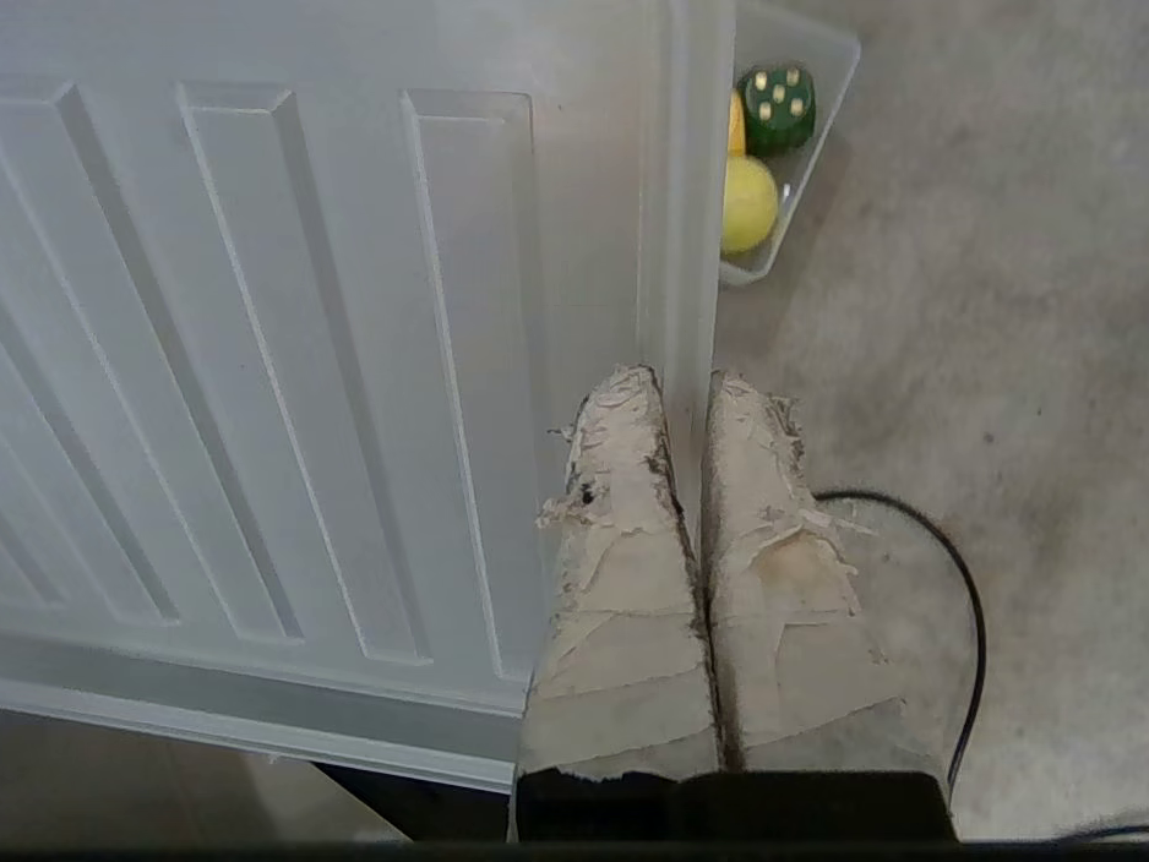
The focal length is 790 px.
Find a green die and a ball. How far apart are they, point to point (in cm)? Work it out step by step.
Green die: pixel (780, 109), depth: about 53.5 cm
Ball: pixel (747, 202), depth: about 53.0 cm
Offset across the image: about 7.0 cm
Depth offset = 53.5 - 53.0 = 0.5 cm
Straight-line distance = sqrt(offset across the image^2 + depth offset^2) = sqrt(7.0^2 + 0.5^2) = 7.0 cm
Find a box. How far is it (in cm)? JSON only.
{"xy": [838, 55], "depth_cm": 51.7}
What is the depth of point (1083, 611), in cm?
55.2
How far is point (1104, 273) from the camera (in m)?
0.564
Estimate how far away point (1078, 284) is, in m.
0.564
